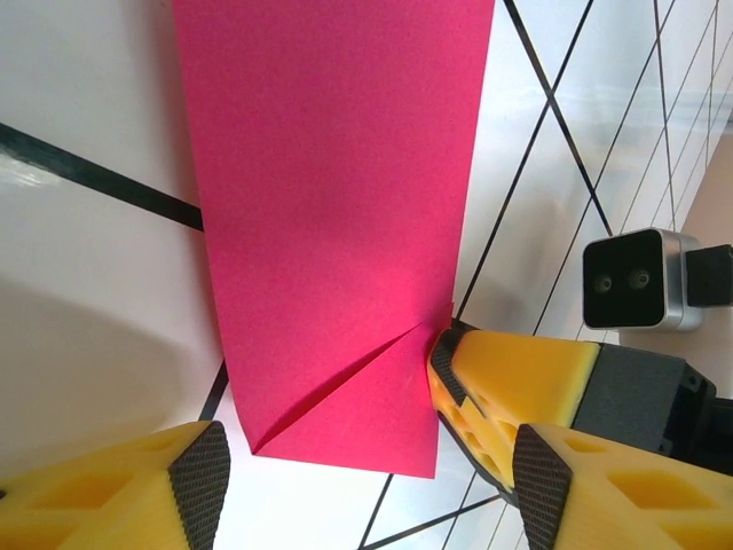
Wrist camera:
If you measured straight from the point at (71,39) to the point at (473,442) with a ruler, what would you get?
168 mm

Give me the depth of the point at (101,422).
86 mm

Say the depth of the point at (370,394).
143 mm

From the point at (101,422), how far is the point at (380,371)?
80 mm

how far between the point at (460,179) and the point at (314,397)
79 mm

